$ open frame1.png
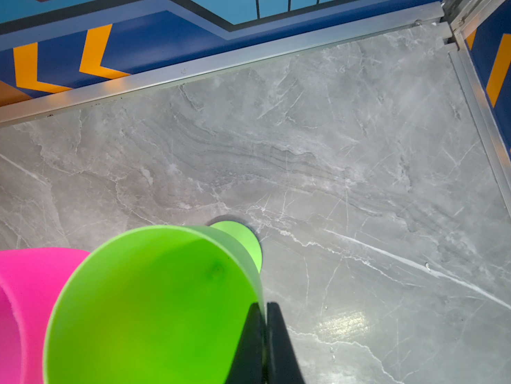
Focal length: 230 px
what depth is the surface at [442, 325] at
It's 23.1 centimeters away.
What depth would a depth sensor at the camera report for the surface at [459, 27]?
Maybe 29.5 centimeters.
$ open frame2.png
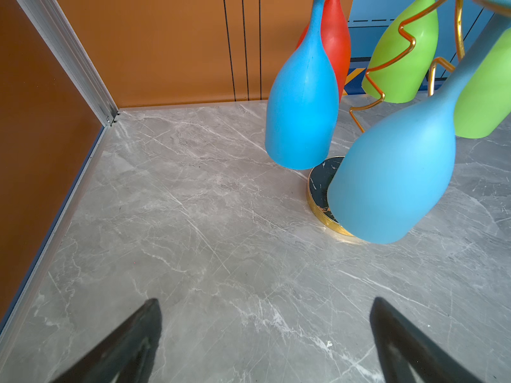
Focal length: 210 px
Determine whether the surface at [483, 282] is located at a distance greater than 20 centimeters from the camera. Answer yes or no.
yes
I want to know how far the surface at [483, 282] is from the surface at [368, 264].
That's roughly 16.5 centimeters.
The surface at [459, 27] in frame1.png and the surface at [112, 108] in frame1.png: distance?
Estimated: 46.7 centimeters.
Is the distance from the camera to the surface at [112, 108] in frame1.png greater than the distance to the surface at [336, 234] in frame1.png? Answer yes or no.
yes
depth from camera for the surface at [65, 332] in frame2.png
The camera is 29.6 centimeters from the surface at [65, 332] in frame2.png.
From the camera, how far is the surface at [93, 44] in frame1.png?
Close to 26.5 centimeters.
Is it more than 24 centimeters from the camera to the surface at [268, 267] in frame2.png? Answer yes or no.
yes
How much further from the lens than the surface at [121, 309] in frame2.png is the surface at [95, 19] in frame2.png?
The surface at [95, 19] in frame2.png sits 14.9 centimeters further back.
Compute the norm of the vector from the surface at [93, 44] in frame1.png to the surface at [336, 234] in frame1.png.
33.7 centimeters
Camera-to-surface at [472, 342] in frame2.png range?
I'd say 26.3 centimeters.
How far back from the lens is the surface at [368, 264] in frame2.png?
Roughly 32.3 centimeters.
